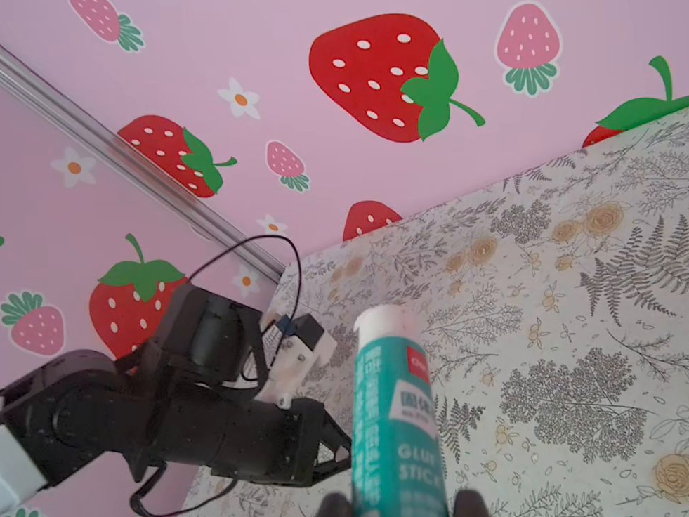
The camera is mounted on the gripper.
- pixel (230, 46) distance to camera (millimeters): 606
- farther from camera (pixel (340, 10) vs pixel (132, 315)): pixel (132, 315)
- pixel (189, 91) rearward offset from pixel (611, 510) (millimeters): 389
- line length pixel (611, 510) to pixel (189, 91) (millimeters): 675
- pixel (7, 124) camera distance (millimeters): 760
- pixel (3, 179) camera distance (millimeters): 743
